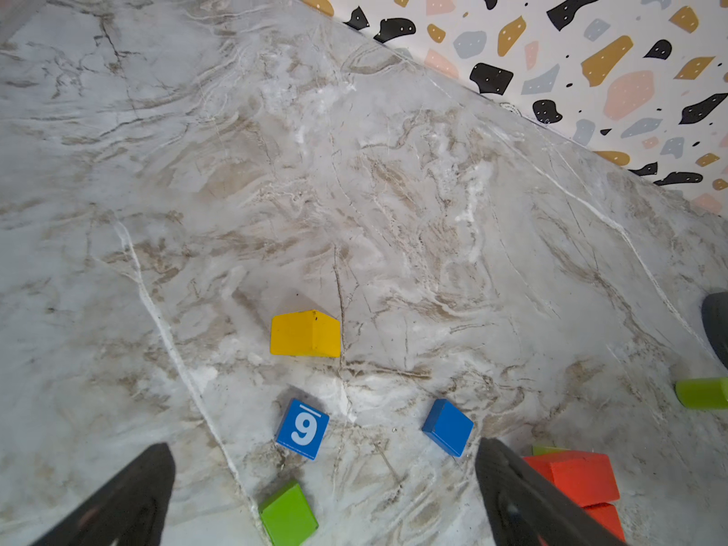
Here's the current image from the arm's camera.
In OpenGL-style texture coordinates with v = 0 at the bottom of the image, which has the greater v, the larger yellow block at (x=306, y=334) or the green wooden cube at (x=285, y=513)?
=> the larger yellow block
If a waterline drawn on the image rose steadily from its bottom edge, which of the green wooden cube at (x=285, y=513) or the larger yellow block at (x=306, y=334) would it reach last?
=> the larger yellow block
